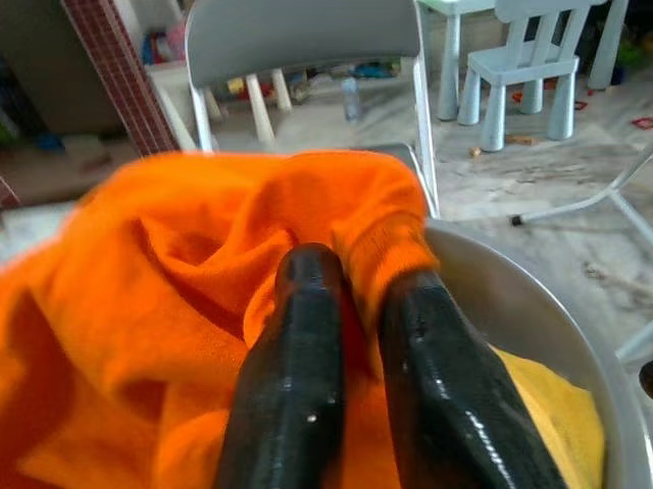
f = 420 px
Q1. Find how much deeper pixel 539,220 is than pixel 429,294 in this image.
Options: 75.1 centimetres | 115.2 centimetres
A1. 115.2 centimetres

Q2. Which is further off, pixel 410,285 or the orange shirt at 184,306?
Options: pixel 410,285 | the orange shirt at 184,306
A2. the orange shirt at 184,306

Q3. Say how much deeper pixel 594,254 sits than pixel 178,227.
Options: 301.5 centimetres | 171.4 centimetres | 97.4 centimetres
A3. 97.4 centimetres

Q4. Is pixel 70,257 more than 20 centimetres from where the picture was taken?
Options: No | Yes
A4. No

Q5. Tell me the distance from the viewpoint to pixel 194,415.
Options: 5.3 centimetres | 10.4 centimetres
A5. 10.4 centimetres

